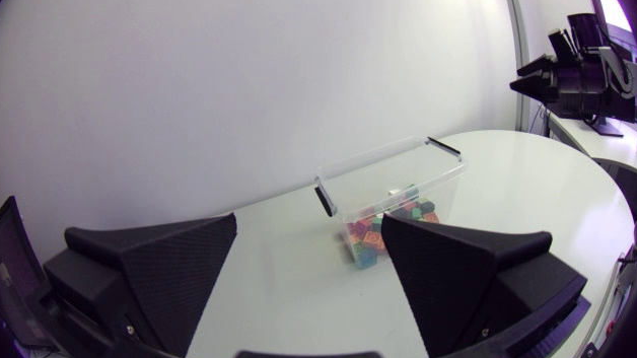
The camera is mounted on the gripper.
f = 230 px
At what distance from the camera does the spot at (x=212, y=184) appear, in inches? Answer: 27.8
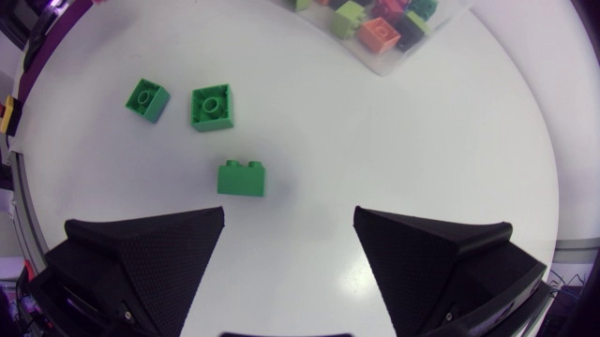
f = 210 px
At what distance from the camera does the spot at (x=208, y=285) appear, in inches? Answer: 5.8
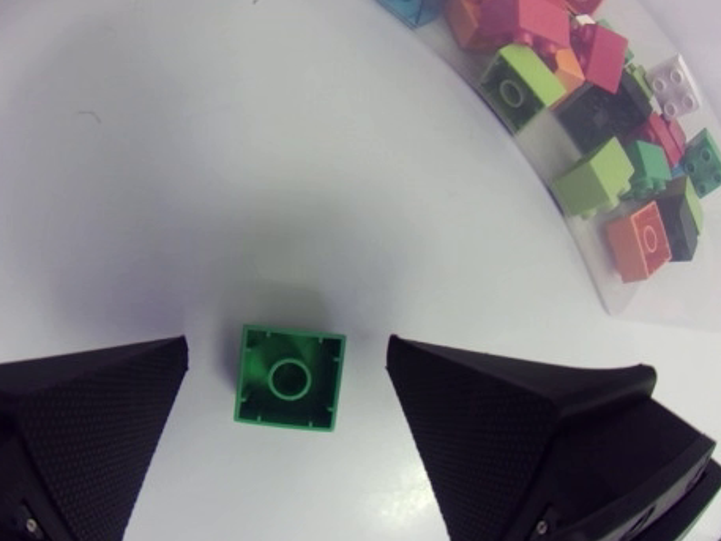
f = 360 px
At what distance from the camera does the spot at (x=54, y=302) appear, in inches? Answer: 4.3
